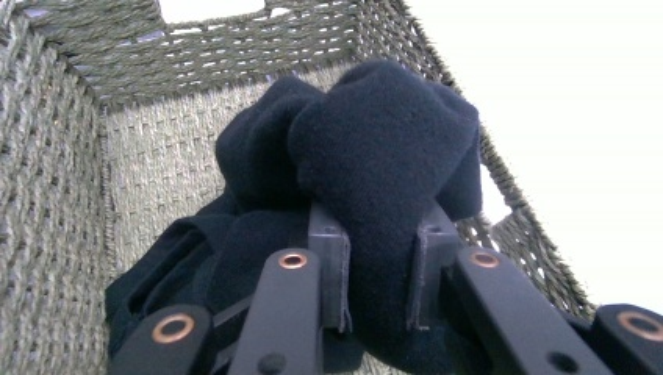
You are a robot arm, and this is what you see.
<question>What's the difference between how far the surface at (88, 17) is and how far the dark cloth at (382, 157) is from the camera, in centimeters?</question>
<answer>15.6 cm, approximately.</answer>
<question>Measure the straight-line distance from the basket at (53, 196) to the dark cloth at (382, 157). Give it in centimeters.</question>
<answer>21.9 cm or so.</answer>
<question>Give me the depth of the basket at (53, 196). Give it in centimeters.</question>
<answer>20.5 cm or so.</answer>
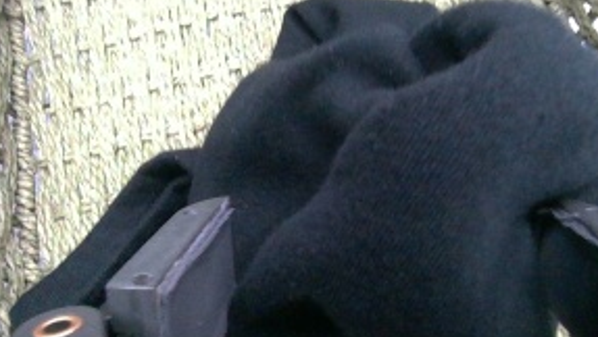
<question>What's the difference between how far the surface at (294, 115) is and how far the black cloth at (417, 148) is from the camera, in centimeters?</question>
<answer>2.1 cm, approximately.</answer>
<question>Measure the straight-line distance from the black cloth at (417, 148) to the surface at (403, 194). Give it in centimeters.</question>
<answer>0.9 cm or so.</answer>
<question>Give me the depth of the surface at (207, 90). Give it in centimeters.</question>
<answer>21.0 cm or so.</answer>
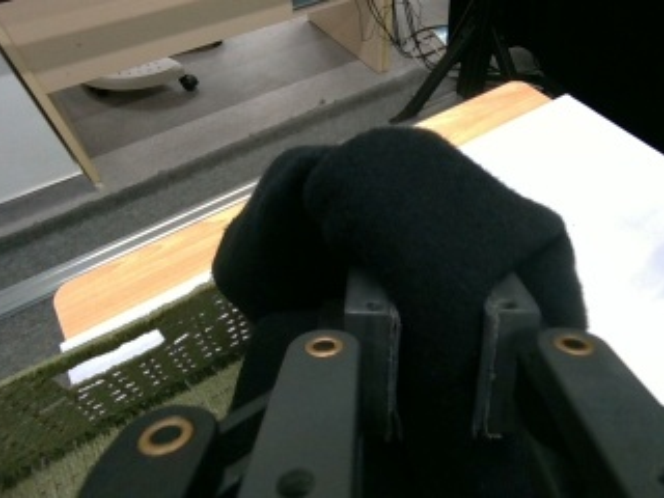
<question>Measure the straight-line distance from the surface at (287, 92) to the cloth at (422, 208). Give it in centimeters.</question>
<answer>186.3 cm or so.</answer>
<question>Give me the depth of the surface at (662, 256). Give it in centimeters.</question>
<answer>51.5 cm or so.</answer>
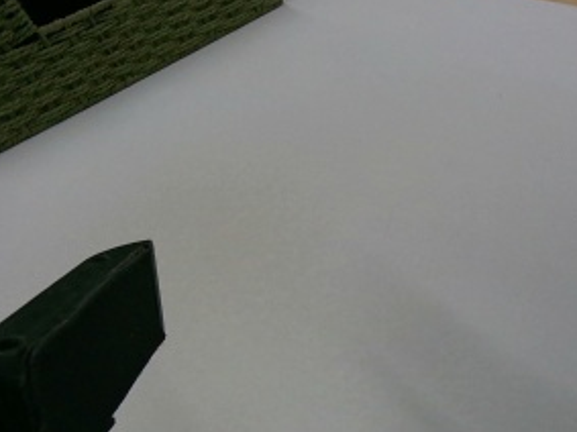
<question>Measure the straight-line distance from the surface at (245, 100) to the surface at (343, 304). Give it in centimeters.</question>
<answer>21.7 cm or so.</answer>
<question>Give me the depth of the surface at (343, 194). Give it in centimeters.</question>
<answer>26.7 cm or so.</answer>
